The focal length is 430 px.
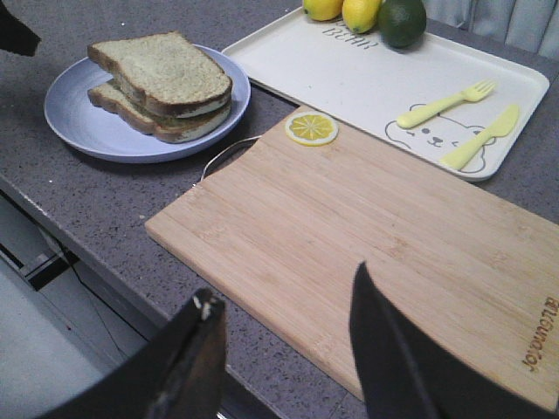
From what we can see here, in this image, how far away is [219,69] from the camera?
490 mm

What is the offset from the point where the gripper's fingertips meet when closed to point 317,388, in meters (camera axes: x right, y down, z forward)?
(0.025, 0.101, 0.186)

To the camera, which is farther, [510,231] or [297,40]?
[297,40]

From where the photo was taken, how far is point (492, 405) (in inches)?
2.44

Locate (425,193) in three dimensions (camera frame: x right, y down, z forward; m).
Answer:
(0.143, -0.006, 0.413)

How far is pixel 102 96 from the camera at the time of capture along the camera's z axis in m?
0.49

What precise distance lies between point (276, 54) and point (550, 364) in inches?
18.98

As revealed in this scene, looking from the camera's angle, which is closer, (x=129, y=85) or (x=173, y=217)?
(x=173, y=217)

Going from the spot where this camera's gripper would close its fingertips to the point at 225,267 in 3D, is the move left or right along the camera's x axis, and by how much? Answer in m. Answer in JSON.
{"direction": "left", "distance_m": 0.044}

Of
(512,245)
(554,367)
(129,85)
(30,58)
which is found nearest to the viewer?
(554,367)

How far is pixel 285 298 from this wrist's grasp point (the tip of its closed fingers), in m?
0.22

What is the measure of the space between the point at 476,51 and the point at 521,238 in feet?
1.11

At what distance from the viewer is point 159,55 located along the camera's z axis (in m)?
0.49

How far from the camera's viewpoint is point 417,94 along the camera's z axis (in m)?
0.55

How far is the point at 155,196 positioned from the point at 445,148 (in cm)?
31.5

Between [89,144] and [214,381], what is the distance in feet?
1.35

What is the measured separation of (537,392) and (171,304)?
0.878 feet

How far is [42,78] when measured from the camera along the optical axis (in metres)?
0.55

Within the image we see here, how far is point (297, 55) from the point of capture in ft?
2.00

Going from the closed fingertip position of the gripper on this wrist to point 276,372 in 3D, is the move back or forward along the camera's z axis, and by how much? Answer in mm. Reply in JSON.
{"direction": "forward", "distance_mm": 193}

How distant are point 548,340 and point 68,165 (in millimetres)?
454

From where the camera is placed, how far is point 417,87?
0.56 metres

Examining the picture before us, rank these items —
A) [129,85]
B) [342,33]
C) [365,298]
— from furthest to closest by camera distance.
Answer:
[342,33], [129,85], [365,298]

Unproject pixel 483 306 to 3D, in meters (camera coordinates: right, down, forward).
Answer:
(0.158, 0.082, 0.332)

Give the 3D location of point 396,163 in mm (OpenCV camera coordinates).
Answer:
(122, -37, 440)

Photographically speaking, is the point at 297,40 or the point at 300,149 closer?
the point at 300,149

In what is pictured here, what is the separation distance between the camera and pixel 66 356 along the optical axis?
1158mm
